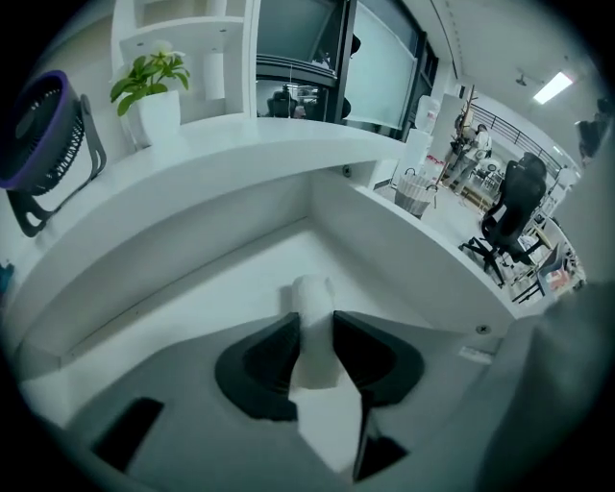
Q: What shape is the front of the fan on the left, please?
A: Round, like a circle
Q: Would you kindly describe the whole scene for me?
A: A gripper reaches over a pale, open drawer-like compartment, seen through a wide fisheye lens. A fan and a small potted plant stand on the surface behind it, near some dark-framed windows. On the right, the room stretches back to a black office chair, a wastebasket and a cluttered work area under a bright ceiling light.
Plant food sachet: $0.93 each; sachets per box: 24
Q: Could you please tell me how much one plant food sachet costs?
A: One plant food sachet costs $0.93.
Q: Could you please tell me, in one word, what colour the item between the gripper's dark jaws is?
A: White
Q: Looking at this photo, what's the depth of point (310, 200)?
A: Approximately 19.0 centimetres.
